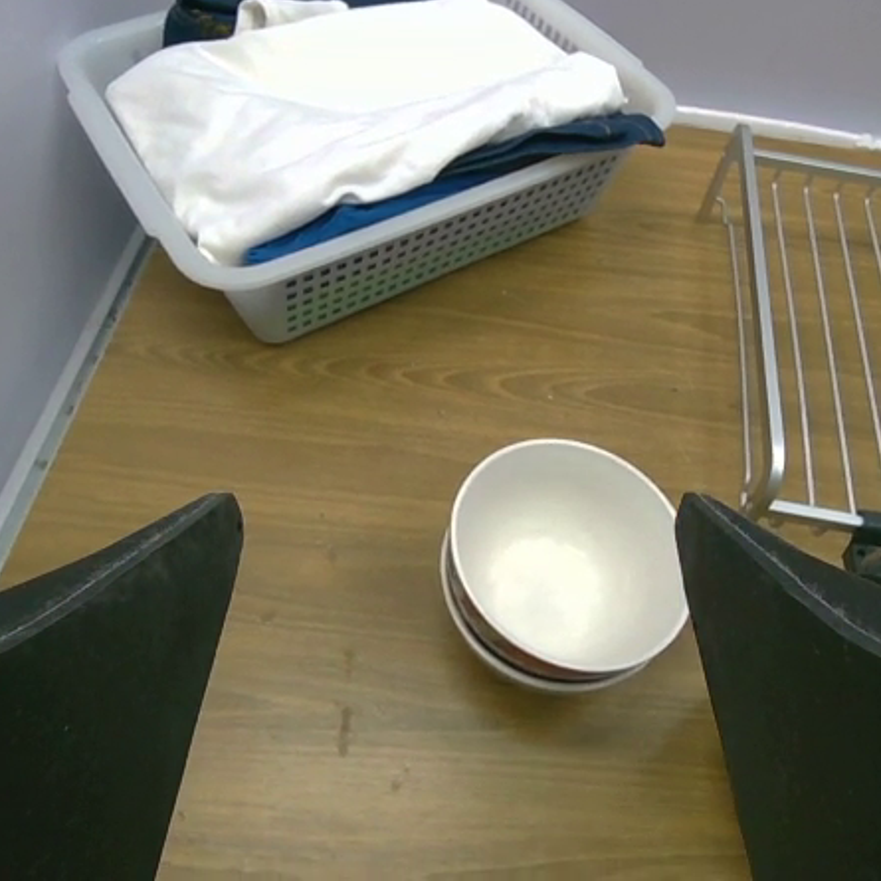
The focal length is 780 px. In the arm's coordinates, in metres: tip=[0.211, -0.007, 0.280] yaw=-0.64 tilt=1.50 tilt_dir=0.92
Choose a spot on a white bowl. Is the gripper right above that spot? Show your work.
White bowl: pixel (561, 533)
Spot straight below the gripper: (427, 784)
Error right in the image ≈ 0.065 m
Error up in the image ≈ 0.117 m
Image right, in the arm's axes = (cos(yaw), sin(yaw)) = (cos(-0.64), sin(-0.64)) = (0.802, -0.597)
Image up, in the arm's axes = (-sin(yaw), cos(yaw)) = (0.597, 0.802)
Move = error right × image right + error up × image up = 0.065 × (0.802, -0.597) + 0.117 × (0.597, 0.802) = (0.122, 0.055) m
Target = tip + move = (0.211, -0.007) + (0.122, 0.055) = (0.333, 0.048) m
Length of the move = √(0.122² + 0.055²) = 0.134 m
Lined up (within 0.02 m)? 0.134 ≥ 0.02, so no
